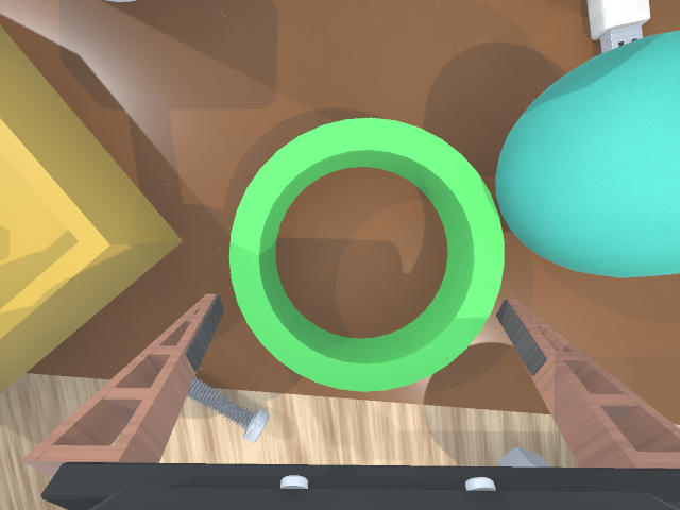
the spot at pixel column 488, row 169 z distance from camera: 116mm
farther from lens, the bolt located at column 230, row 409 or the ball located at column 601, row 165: The bolt
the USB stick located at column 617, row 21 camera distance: 104mm
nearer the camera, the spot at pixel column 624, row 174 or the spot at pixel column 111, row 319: The spot at pixel column 624, row 174
